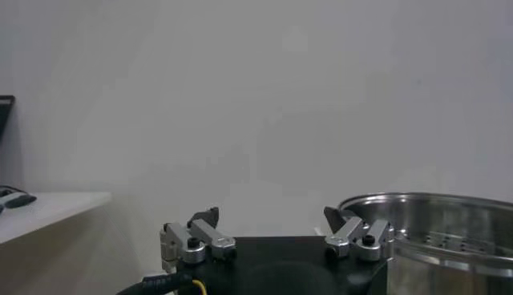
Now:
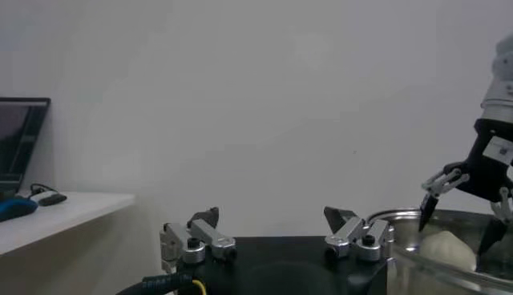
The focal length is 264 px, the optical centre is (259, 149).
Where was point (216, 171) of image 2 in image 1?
[193, 164]
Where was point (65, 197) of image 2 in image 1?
[34, 198]
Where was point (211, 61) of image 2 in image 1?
[183, 54]
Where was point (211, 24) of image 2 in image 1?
[182, 16]
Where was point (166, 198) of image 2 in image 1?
[143, 194]
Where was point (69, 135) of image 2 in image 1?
[37, 133]
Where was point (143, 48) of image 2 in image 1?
[113, 42]
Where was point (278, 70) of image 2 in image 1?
[251, 62]
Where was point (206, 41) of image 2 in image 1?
[177, 33]
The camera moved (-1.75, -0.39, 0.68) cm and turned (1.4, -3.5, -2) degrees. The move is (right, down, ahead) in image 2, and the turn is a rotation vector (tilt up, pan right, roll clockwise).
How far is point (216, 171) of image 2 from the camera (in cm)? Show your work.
In image 1: (193, 164)
Lens distortion: small
With the camera's turn undone = (193, 164) rotated by (-1.4, 3.5, 2) degrees = (209, 168)
Parallax in x = 209 − 216 = -7 px, too small to triangulate
Depth by eye ≈ 64.6 cm
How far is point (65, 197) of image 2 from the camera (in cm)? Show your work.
In image 1: (34, 198)
Lens distortion: small
With the camera's turn undone = (34, 198) rotated by (-1.4, 3.5, 2) degrees = (58, 195)
Parallax in x = 58 − 65 = -7 px, too small to triangulate
Depth by eye ≈ 51.9 cm
